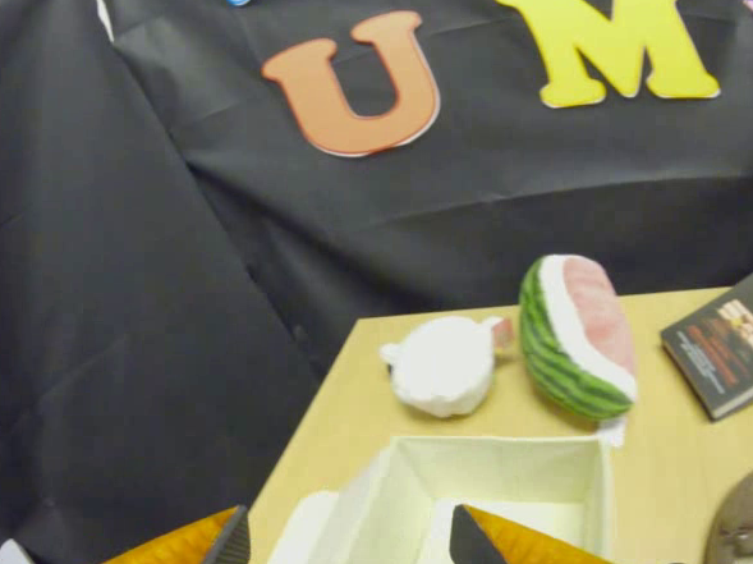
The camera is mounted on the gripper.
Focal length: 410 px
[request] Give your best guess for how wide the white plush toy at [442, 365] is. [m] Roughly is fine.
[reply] 0.15 m
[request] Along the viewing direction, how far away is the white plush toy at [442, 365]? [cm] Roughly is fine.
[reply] 53 cm
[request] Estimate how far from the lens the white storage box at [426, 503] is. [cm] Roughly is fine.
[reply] 41 cm
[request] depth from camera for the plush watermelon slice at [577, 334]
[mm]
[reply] 441 mm
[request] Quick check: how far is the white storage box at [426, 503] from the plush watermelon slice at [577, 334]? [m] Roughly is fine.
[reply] 0.28 m
